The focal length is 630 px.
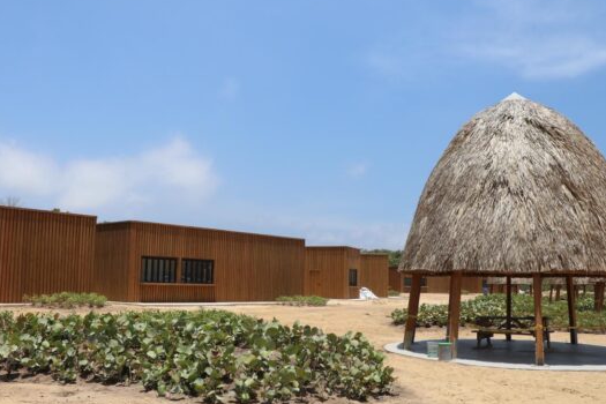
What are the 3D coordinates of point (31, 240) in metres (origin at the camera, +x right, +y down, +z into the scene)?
(-10.64, 1.52, 24.61)

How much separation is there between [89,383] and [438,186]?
8379 mm

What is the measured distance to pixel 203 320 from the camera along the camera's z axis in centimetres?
1066

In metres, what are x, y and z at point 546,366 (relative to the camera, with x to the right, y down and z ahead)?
(4.61, 3.12, 11.99)

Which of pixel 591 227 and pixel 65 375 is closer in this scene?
pixel 65 375

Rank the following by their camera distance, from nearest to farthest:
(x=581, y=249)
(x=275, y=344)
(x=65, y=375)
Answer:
(x=65, y=375)
(x=275, y=344)
(x=581, y=249)

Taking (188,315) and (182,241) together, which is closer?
(188,315)

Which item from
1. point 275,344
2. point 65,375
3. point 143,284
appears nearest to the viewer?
point 65,375

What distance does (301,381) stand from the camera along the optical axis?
27.3ft

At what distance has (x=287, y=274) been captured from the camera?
3413cm

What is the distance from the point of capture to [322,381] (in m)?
8.67

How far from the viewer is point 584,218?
39.4 ft

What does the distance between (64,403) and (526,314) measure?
18.0 meters

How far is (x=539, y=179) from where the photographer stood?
40.4ft

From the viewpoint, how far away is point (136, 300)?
90.3 feet

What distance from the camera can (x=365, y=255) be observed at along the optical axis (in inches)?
1775

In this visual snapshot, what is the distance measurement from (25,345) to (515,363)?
9.08 metres

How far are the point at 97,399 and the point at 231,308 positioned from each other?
18056mm

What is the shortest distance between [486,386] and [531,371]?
1.98 metres

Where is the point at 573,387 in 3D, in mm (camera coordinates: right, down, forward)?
(4368, 3002, 10242)

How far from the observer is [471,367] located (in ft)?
39.0

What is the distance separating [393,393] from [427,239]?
470 centimetres

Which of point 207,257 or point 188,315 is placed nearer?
point 188,315
